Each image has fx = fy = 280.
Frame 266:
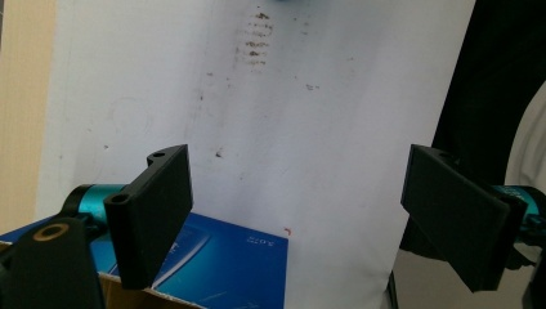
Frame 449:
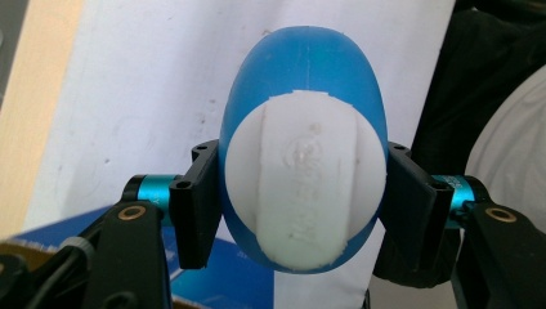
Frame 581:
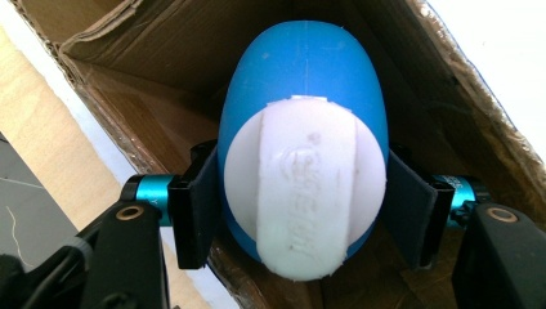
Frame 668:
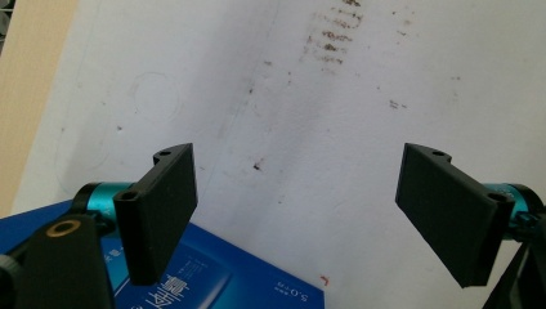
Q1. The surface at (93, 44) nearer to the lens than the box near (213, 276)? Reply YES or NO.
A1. NO

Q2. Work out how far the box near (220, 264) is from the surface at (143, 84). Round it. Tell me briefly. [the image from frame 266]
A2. roughly 25 cm

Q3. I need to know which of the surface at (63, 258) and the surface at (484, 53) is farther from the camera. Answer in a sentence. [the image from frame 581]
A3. The surface at (484, 53) sits farther back.

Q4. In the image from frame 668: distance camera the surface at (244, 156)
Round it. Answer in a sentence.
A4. The surface at (244, 156) sits about 28 cm away.

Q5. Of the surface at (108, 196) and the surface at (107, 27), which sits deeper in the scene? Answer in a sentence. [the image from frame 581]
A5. I think the surface at (108, 196).

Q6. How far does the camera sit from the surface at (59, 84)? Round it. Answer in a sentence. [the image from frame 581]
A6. The depth is 26 cm.

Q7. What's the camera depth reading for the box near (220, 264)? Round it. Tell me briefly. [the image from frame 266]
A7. Roughly 28 cm.

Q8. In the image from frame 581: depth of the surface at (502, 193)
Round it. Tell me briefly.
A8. 9 cm or so.

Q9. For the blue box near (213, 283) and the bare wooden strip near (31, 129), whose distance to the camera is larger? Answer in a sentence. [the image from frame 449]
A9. The bare wooden strip is deeper.

